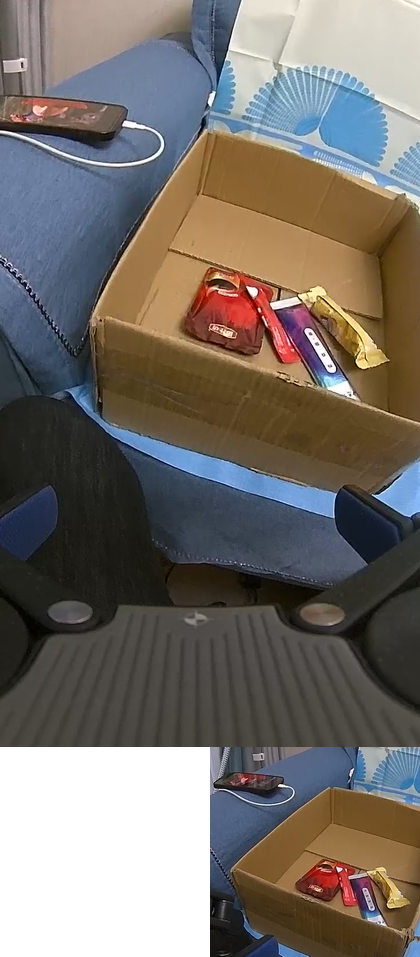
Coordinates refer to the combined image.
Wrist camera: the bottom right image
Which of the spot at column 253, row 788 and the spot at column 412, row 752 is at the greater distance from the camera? The spot at column 412, row 752.
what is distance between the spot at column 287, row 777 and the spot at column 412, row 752 404 mm.
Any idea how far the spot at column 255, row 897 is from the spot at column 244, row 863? 56 mm.
